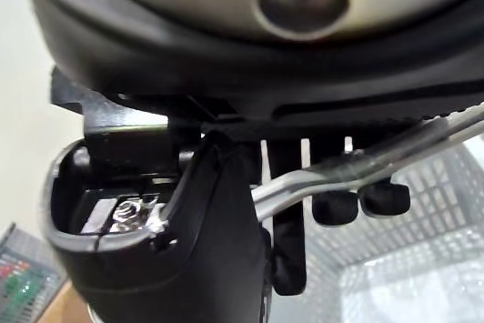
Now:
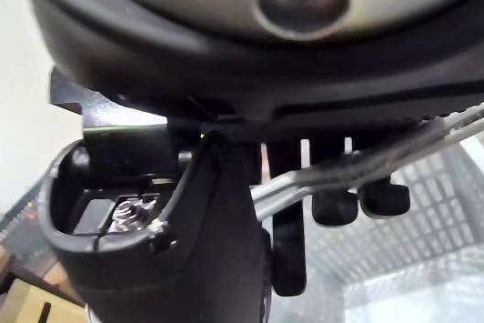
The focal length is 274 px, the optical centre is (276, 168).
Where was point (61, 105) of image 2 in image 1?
on the gripper
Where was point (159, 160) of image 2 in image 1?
on the gripper
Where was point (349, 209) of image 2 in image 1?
on the gripper
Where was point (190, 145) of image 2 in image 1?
on the gripper
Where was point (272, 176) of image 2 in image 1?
moved
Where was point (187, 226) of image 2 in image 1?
on the gripper
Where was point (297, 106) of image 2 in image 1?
on the gripper
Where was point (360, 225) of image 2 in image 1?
hidden
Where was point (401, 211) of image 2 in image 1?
on the gripper
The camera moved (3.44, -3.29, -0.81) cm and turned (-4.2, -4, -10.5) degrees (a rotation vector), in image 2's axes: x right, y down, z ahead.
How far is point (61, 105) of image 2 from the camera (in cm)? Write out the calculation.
Match in image 1: it moves with the camera, so can't triangulate
Depth by eye ≈ 6.1 cm
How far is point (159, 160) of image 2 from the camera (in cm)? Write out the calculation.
Match in image 1: it moves with the camera, so can't triangulate
Depth by eye ≈ 5.9 cm
